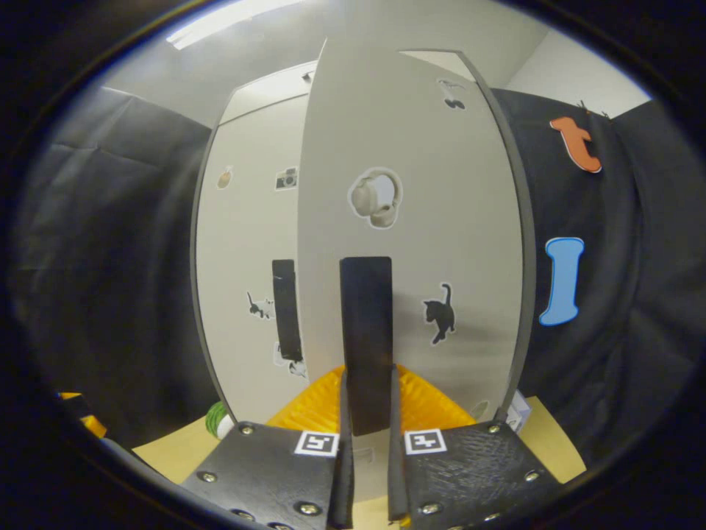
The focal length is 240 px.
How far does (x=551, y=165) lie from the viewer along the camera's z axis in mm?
474

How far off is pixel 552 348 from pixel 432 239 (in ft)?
2.577

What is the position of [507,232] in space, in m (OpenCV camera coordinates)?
(0.116, -0.029, 0.149)

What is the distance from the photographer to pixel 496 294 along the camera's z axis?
152mm

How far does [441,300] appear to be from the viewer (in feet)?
0.507

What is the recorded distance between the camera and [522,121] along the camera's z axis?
1.610 ft

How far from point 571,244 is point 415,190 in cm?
67.5

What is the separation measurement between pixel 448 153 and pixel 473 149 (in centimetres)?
2.5

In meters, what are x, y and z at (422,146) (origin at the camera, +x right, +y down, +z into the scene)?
(0.050, -0.101, 0.150)

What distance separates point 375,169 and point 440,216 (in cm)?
5.8

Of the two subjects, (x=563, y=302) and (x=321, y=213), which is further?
(x=563, y=302)

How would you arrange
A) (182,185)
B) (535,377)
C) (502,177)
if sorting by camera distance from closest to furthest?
(502,177)
(182,185)
(535,377)

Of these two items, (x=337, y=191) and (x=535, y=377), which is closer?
(x=337, y=191)

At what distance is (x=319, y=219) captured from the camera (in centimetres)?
15.3

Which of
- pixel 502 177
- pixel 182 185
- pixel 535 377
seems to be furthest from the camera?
pixel 535 377

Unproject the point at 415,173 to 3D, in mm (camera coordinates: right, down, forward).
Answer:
(43, -74, 151)

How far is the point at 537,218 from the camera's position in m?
0.514

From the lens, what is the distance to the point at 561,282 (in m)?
0.487

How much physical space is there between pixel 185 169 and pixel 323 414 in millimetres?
692

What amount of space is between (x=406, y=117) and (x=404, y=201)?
0.086 m

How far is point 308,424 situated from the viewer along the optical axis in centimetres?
7.8

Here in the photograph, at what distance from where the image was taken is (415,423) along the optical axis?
0.077 m
